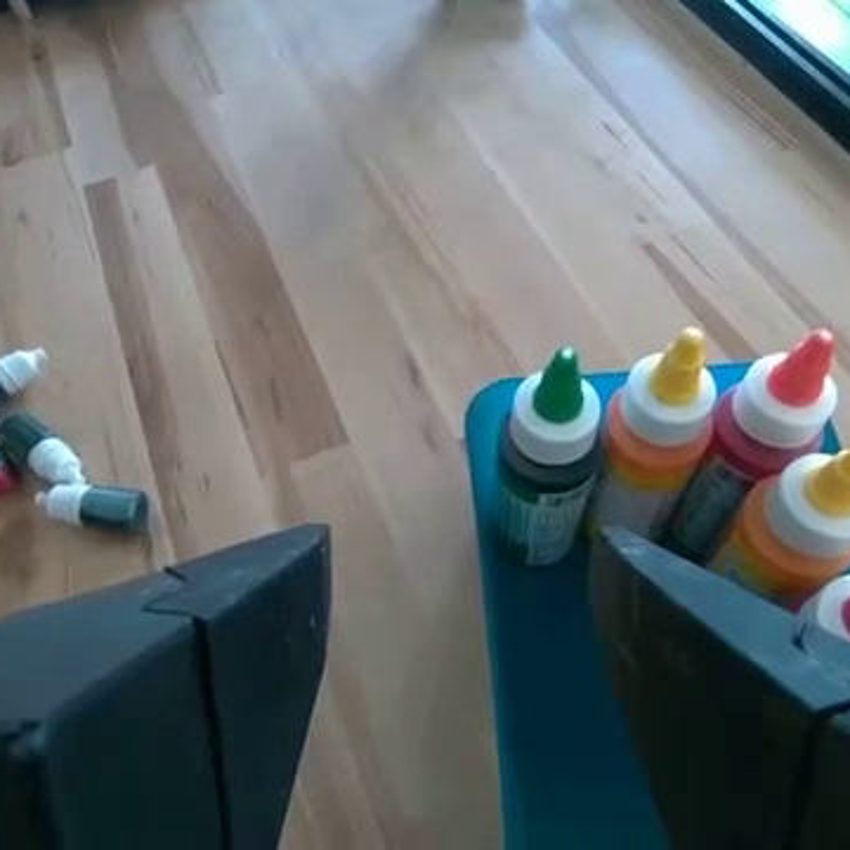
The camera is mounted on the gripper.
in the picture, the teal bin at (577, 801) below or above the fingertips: below
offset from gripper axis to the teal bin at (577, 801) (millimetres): 52 to the right; 164 down
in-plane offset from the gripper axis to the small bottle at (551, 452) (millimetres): 37 to the right; 37 down
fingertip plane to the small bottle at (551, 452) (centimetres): 12.9
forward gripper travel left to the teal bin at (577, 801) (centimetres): 11.2
